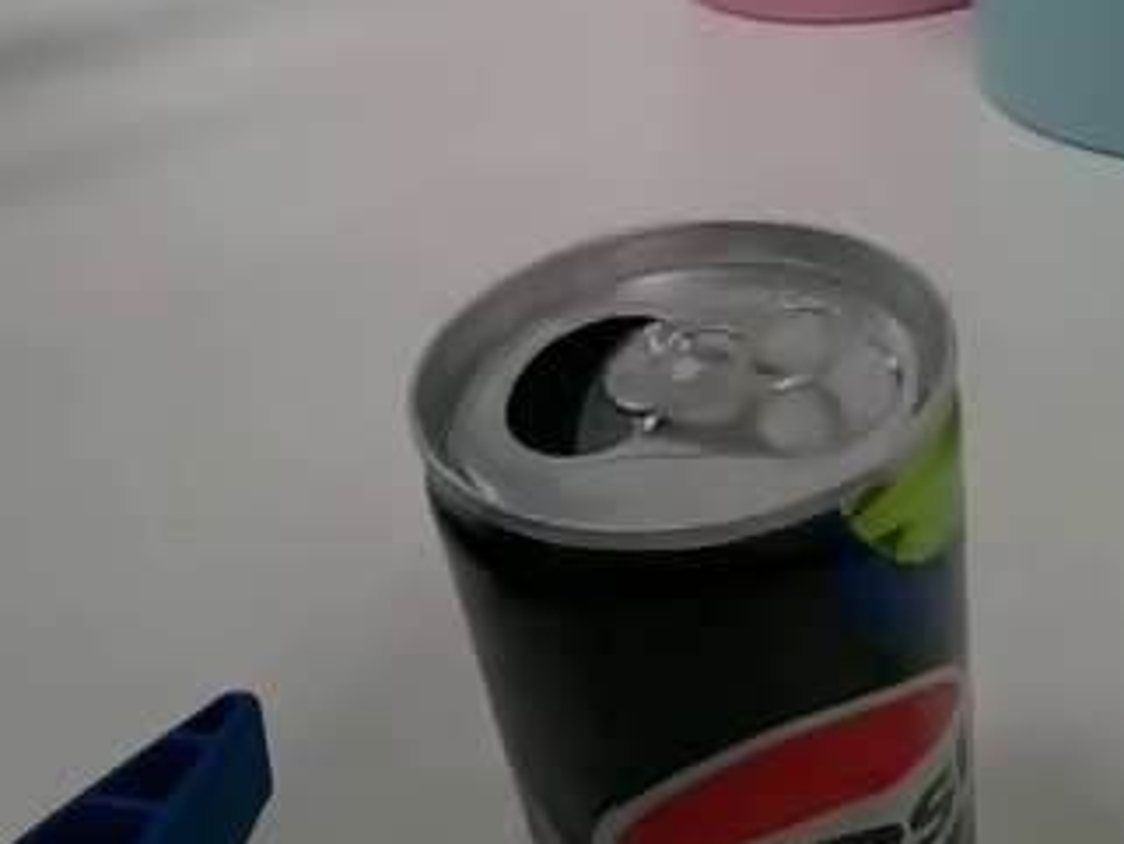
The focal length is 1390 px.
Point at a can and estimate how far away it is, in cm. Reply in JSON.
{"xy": [712, 565], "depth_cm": 11.1}
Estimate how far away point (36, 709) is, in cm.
24.3
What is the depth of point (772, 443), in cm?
12.0
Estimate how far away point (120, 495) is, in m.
0.294
